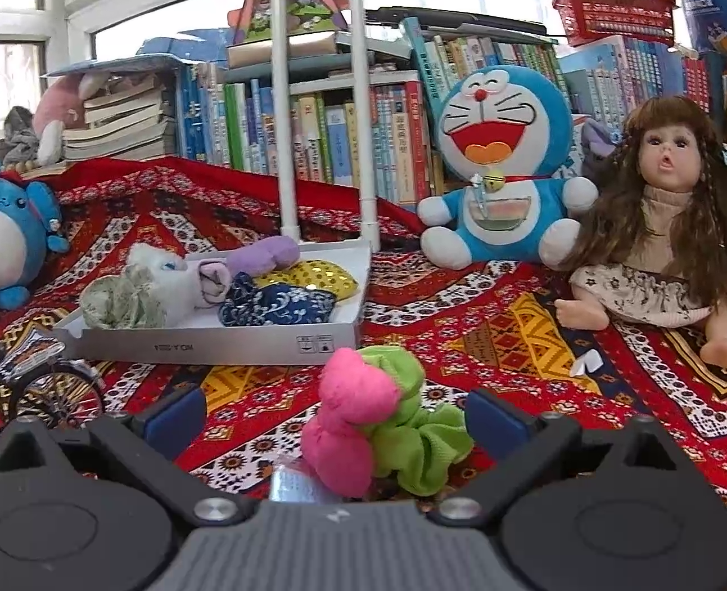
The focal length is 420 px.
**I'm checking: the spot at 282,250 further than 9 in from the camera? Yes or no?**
yes

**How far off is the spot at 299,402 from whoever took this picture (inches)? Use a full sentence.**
The distance between the lens and the spot at 299,402 is 10.9 in.

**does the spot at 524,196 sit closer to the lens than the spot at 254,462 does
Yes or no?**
no

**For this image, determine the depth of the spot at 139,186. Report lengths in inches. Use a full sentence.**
From the viewpoint of this photo, the spot at 139,186 is 20.3 in away.

